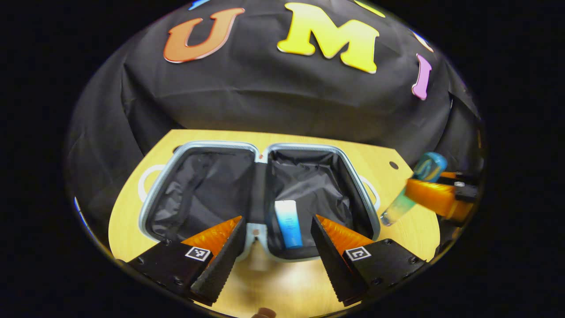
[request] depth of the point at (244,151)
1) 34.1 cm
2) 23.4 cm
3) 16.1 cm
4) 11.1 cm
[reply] 1
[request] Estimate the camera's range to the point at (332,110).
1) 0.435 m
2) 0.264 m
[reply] 1
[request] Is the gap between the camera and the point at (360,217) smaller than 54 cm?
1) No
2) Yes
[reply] 2
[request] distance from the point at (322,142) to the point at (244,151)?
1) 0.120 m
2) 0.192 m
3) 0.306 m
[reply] 3
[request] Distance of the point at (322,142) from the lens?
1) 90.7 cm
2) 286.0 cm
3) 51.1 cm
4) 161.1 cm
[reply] 3
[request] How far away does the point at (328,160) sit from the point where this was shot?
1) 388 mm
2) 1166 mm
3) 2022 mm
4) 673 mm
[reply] 1
